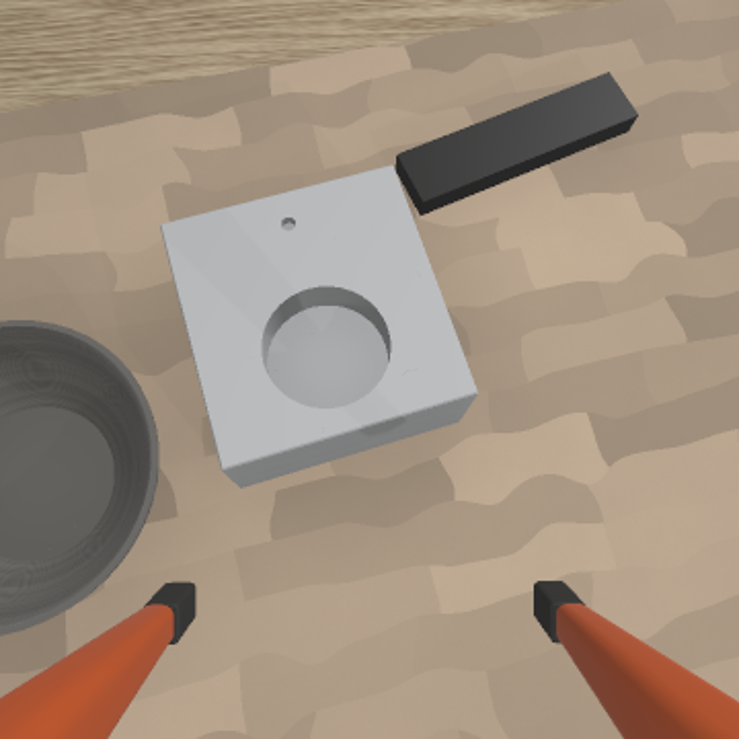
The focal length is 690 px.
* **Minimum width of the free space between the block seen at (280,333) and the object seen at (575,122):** 1.2 centimetres
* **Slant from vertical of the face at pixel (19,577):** 49°
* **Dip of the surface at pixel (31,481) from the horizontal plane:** 0°
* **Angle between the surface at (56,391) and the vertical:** 49°
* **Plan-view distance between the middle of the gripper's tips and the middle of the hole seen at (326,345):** 7.0 centimetres
